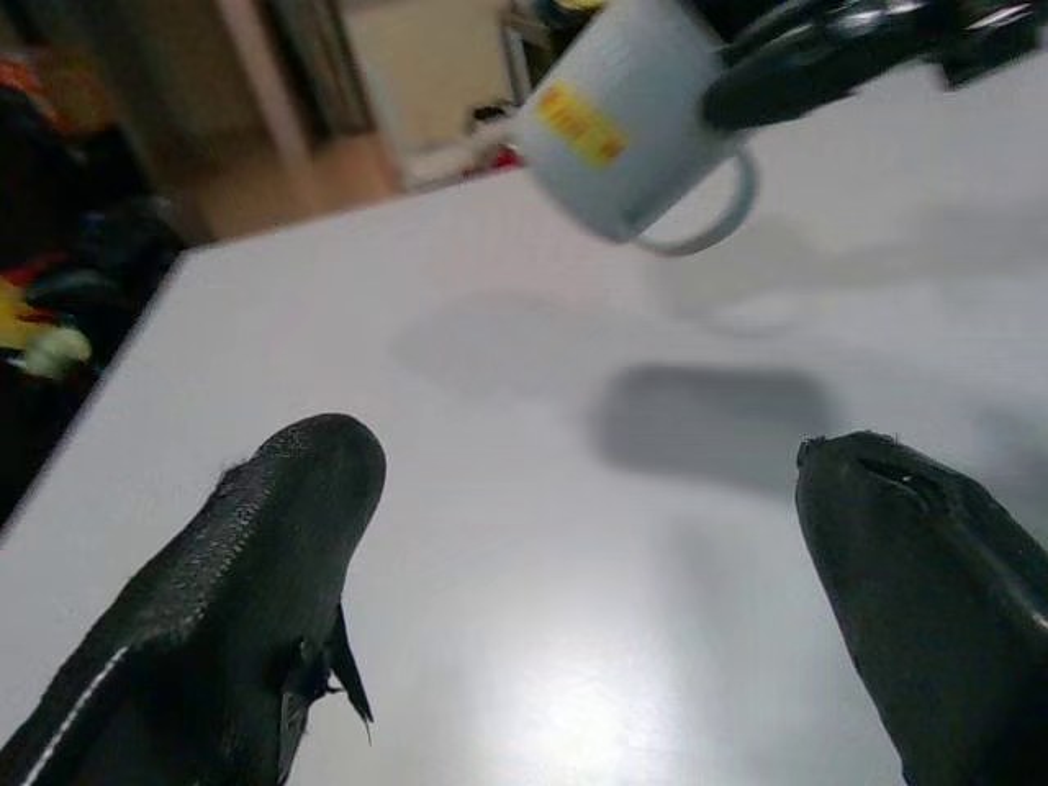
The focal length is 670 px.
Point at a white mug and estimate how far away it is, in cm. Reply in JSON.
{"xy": [613, 138], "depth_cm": 24.6}
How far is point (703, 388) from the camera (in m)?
0.32
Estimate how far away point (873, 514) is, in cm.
8.2
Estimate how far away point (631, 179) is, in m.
0.25
